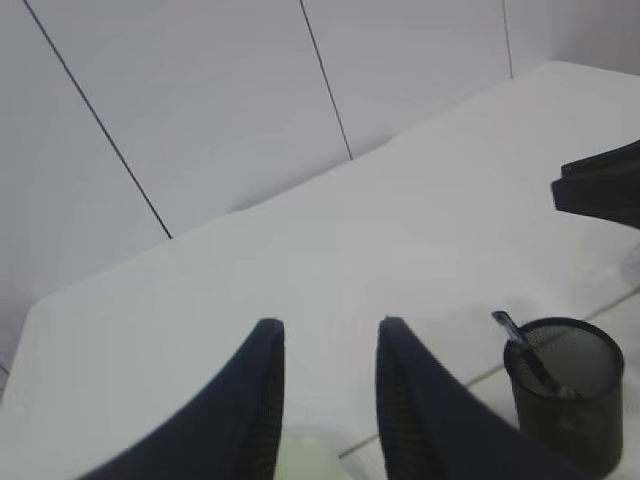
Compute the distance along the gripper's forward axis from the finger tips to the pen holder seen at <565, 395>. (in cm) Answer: Around 21.6cm to go.
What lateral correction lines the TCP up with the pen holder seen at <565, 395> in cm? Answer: 18.8cm to the right, more or less.
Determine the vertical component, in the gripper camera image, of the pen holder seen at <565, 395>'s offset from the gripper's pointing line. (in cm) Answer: Estimate: 19.3cm down.
